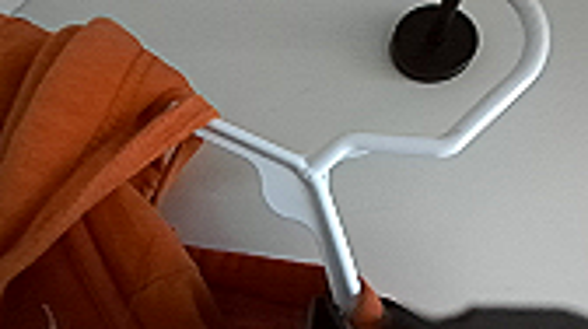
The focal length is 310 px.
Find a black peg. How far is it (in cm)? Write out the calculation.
Pixel: (432, 43)
Edge pixels: (394, 62), (469, 25)
Size in the image = √((469 - 394)² + (62 - 25)²) = 84 px
Real size ≈ 4.7 cm
Depth = focal length · real size / size in the image = 310 · 4.7 / 84 = 17.3 cm
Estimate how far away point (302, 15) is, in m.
0.199
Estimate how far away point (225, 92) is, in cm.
19.7
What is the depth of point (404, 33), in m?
0.183
